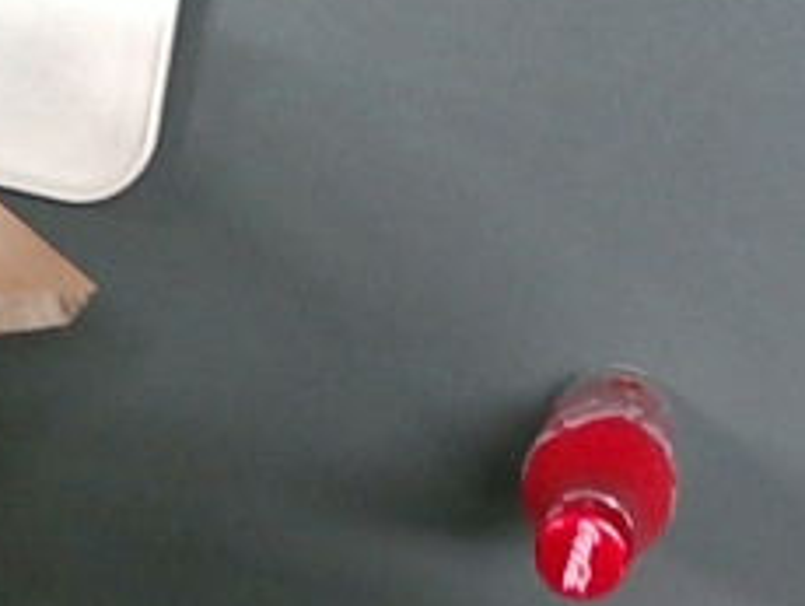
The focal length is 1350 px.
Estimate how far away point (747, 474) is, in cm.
56.7
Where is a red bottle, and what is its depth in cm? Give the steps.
Position in the image: (600, 467)
Edge pixels: (523, 483), (677, 483)
Span in the image = 677 − 523 = 154 px
Real span ≈ 5.2 cm
Depth = focal length × real span ÷ span in the image = 1350 × 5.2 ÷ 154 = 45.6 cm
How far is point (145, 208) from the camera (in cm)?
56.5
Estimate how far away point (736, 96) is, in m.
0.54
